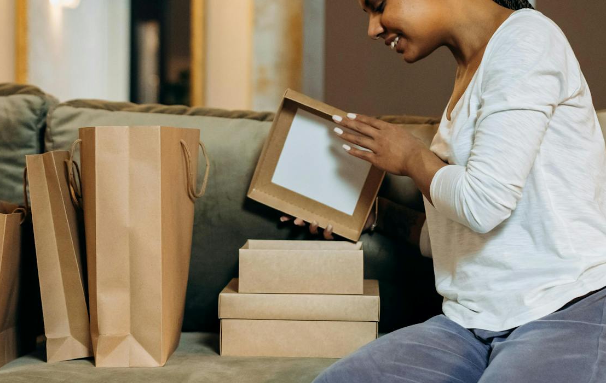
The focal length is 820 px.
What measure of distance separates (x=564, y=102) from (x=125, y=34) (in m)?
2.67

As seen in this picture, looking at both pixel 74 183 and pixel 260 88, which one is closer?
pixel 74 183

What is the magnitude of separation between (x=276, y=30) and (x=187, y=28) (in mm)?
392

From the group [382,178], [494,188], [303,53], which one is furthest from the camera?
[303,53]

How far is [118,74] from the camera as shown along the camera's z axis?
360 cm

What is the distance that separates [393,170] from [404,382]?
1.24 feet

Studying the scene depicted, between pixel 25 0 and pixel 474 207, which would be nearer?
pixel 474 207

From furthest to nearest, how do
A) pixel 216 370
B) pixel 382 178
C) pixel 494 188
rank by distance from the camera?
pixel 382 178 → pixel 216 370 → pixel 494 188

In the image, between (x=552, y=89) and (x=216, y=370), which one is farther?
(x=216, y=370)

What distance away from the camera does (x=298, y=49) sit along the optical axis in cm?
359

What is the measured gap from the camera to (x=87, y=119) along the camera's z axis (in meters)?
1.90

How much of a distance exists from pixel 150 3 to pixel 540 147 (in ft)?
8.73

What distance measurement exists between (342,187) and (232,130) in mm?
322

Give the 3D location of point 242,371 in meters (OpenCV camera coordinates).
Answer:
(-0.10, 0.31, 1.45)

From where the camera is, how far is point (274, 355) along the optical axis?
1576mm

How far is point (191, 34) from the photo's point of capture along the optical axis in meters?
3.60

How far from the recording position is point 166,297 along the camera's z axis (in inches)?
59.4

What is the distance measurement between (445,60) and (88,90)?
1568 mm

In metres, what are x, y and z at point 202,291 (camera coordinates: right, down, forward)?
(-0.23, 0.22, 1.86)

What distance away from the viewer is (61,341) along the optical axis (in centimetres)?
156

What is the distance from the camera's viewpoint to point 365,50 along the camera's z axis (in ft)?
11.4

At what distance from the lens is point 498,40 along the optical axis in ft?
4.23

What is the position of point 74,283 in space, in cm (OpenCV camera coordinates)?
(-42, 17, 156)
